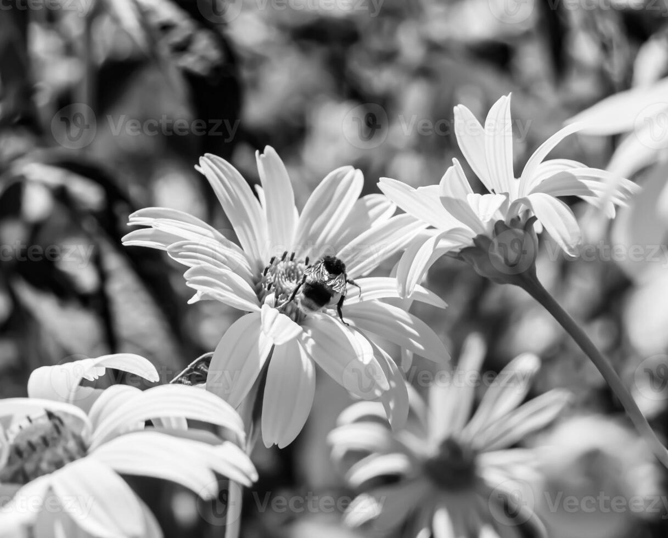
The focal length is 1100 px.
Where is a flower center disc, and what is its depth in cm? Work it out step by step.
Position in the image: (282, 282)
Edge pixels: (282, 312), (284, 252)
Apparent span = √((284 - 282)² + (312 - 252)²) = 60 px
True span ≈ 1.4 cm
Depth = focal length × true span / apparent span = 1100 × 1.4 / 60 = 25.7 cm
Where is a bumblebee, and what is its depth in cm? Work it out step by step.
Position in the image: (323, 286)
Edge pixels: (281, 305), (344, 268)
Apparent span = √((344 - 281)² + (305 - 268)²) = 73 px
True span ≈ 1.7 cm
Depth = focal length × true span / apparent span = 1100 × 1.7 / 73 = 25.6 cm
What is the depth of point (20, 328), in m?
0.35
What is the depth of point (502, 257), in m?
0.23
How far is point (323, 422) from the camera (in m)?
0.37
